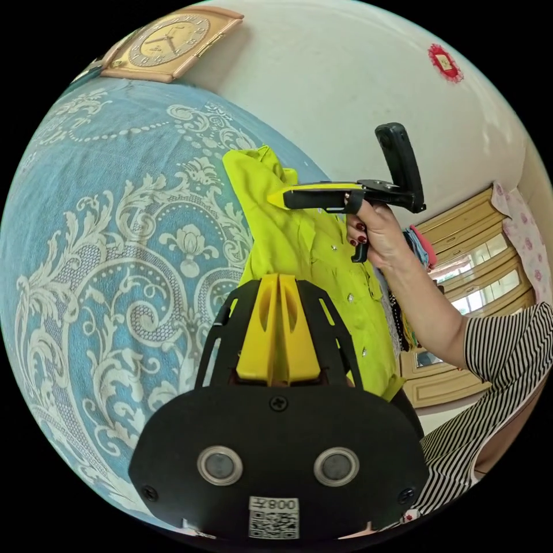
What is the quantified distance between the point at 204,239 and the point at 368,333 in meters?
0.443

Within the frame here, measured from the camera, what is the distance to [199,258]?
159 millimetres

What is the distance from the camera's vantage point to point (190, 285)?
0.466 feet

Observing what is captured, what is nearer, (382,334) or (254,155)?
(254,155)

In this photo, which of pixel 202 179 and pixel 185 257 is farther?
pixel 202 179

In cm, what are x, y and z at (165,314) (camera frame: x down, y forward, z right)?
(2.9, 11.6, -9.6)

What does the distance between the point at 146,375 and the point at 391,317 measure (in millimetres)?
1000

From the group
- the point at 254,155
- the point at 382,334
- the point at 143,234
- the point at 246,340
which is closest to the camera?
the point at 246,340

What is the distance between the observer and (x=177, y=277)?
135 mm

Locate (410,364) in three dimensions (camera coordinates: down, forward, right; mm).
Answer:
(906, 1259, 1443)

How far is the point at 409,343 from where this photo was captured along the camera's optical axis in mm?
751

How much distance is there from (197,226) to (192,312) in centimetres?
9.9

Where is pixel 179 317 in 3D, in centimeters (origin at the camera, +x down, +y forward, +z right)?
(3.2, 12.5, -8.7)

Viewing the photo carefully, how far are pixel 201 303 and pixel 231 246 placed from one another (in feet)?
0.274

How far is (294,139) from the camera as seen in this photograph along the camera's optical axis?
0.620m

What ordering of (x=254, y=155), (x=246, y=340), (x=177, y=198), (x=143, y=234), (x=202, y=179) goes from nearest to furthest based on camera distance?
(x=246, y=340), (x=143, y=234), (x=177, y=198), (x=202, y=179), (x=254, y=155)

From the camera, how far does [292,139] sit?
623mm

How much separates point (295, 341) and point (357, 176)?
3.860ft

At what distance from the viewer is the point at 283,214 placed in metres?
0.253

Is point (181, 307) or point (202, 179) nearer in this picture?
point (181, 307)

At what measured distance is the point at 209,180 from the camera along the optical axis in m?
0.202

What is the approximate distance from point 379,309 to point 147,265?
66.3 cm

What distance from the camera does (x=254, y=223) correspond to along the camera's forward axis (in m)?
0.209
